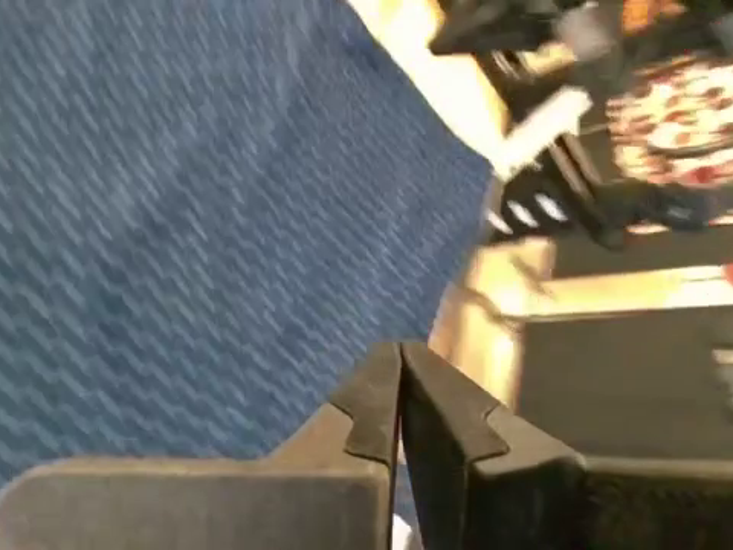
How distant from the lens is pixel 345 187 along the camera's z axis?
39.6 centimetres

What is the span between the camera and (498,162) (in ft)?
1.896

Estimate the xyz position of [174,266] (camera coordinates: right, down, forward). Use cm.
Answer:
(-11.0, -0.5, 28.2)

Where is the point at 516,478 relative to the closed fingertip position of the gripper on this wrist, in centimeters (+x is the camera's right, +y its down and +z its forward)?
(0.8, 0.2, -5.7)

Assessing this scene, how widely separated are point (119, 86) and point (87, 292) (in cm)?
11.7

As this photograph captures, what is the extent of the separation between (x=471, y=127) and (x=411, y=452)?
0.507 metres

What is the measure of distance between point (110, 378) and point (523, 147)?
49.7 centimetres

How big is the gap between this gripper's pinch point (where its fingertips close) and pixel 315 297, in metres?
0.252

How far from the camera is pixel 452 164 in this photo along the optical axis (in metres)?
0.511

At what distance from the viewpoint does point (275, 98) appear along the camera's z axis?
35.6 cm

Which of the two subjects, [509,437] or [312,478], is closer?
[312,478]

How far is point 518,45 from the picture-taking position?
0.351m

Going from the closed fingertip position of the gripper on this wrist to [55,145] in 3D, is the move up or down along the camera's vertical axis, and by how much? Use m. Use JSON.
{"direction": "up", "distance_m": 0.085}

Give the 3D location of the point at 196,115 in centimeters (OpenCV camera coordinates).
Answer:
(-10.7, -10.0, 30.7)

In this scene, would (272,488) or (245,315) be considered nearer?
(272,488)

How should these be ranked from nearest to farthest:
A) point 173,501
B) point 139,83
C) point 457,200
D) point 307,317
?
1. point 173,501
2. point 139,83
3. point 307,317
4. point 457,200

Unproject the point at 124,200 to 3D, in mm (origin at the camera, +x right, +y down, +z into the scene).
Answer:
(-131, -40, 265)

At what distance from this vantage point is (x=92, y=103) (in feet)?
0.858

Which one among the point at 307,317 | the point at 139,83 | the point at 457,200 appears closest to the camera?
the point at 139,83

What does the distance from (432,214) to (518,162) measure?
0.578 feet

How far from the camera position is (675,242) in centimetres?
225.2

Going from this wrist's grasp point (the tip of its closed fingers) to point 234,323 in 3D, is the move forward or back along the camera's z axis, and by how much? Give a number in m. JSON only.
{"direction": "forward", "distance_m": 0.198}

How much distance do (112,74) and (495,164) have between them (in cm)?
41.9

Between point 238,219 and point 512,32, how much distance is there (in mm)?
224

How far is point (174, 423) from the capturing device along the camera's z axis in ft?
0.892

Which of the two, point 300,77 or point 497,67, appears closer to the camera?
point 300,77

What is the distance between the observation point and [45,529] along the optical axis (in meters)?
0.035
